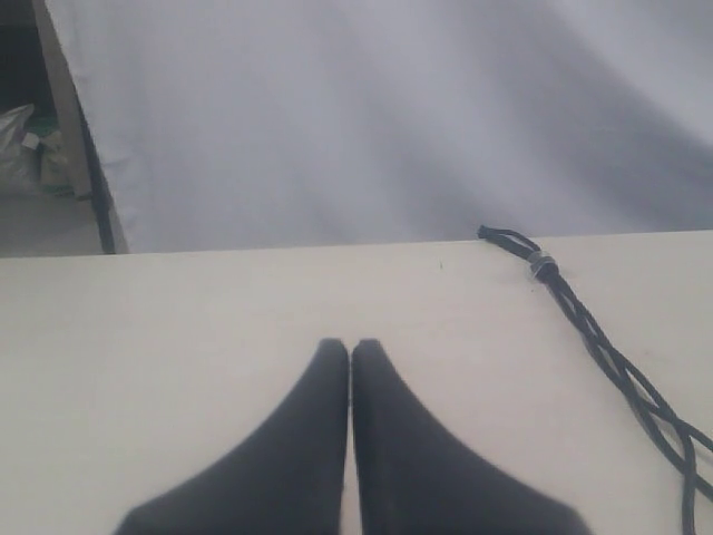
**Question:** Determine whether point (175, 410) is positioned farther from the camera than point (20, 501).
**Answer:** Yes

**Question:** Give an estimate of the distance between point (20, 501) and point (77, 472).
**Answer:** Roughly 3.4 cm

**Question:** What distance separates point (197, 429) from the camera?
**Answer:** Roughly 39.9 cm

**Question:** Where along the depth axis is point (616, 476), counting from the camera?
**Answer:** Roughly 37.0 cm

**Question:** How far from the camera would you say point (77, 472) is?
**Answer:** Roughly 36.3 cm

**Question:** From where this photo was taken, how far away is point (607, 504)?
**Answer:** Roughly 35.0 cm

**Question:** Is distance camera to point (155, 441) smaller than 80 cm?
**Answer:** Yes

